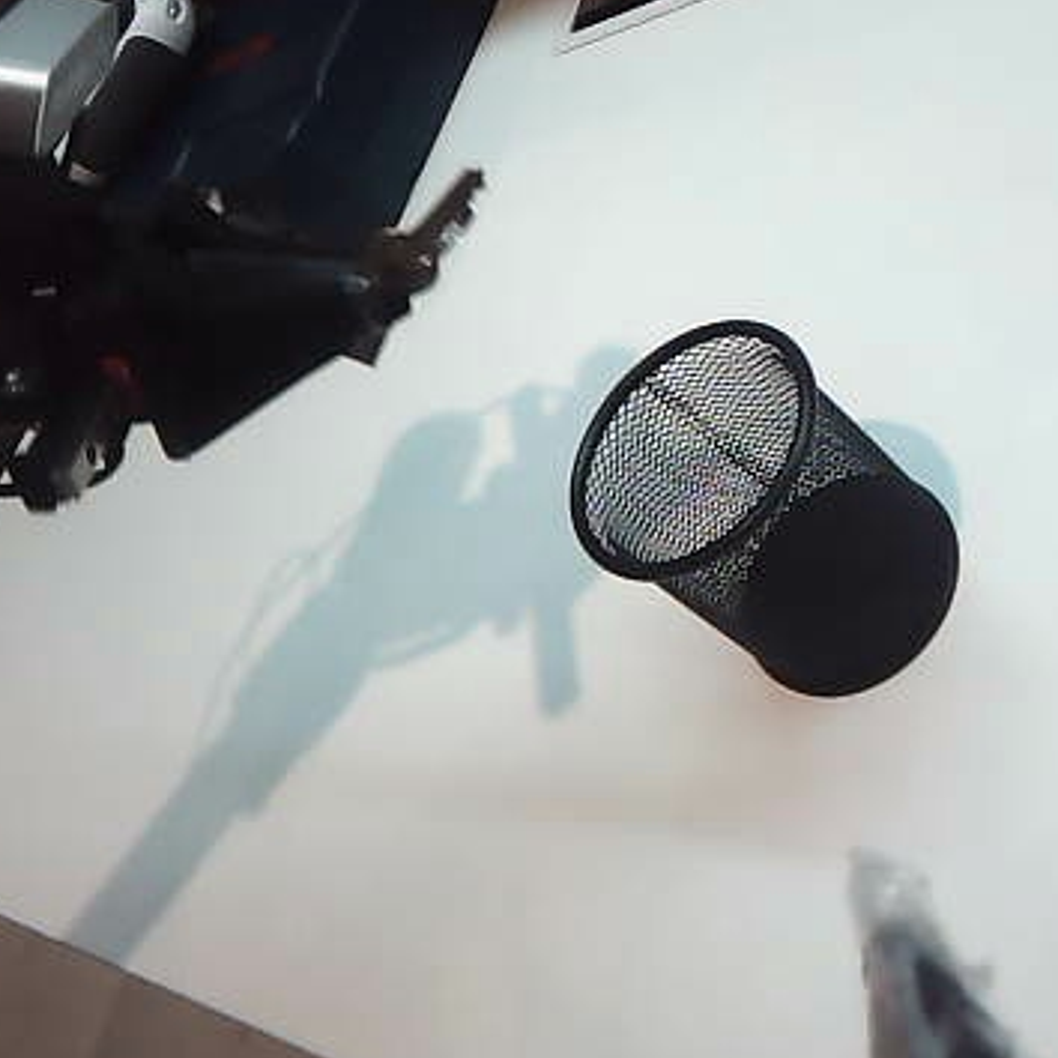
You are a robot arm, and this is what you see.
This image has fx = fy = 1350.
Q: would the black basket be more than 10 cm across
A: no
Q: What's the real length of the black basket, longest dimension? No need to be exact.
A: approx. 13 cm
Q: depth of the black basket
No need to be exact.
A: approx. 42 cm
